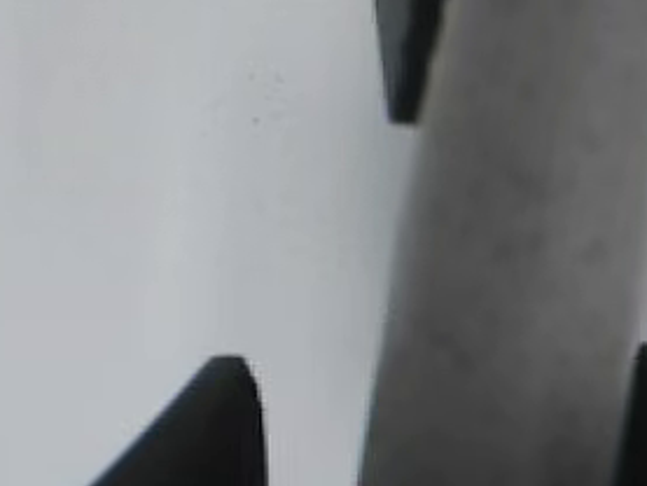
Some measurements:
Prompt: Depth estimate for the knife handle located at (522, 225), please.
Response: Approximately 7.9 centimetres.

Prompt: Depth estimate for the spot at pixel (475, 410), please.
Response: Approximately 8.3 centimetres.

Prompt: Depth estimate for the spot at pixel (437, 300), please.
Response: Approximately 8.3 centimetres.

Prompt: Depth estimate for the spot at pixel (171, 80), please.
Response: Approximately 21.5 centimetres.

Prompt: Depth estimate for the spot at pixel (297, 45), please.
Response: Approximately 21.2 centimetres.

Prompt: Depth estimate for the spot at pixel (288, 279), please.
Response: Approximately 23.4 centimetres.

